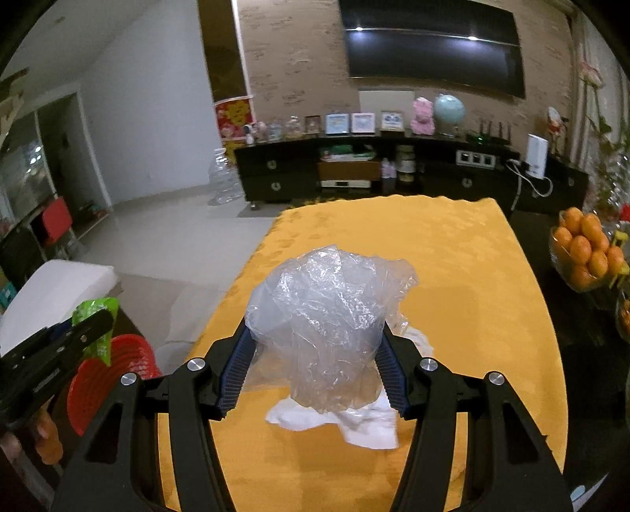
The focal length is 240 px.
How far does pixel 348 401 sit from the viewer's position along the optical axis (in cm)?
9.5

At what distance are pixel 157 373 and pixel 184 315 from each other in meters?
0.72

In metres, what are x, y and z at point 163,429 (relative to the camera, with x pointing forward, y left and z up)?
(0.192, 0.177, -0.201)

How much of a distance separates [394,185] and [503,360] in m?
1.39

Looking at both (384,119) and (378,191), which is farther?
(378,191)

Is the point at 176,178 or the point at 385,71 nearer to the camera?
the point at 385,71

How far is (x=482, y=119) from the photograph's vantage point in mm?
1145

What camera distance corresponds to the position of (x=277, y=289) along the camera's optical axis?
0.330 ft

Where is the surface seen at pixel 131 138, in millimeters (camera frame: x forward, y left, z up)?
(1901, 2038, 1366)

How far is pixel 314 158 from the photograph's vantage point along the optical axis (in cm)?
130.4

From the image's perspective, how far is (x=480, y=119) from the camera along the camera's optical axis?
1.15 meters

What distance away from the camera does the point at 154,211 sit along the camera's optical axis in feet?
6.83

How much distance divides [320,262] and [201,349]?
27.4 cm

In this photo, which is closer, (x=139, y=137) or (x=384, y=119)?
(x=384, y=119)

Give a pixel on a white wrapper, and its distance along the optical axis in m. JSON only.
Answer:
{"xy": [354, 425], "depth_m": 0.168}

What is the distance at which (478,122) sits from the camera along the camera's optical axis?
117.6 centimetres

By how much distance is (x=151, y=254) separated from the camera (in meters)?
1.38

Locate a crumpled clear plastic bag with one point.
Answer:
(323, 319)

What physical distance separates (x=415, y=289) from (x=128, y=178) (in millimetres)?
3307
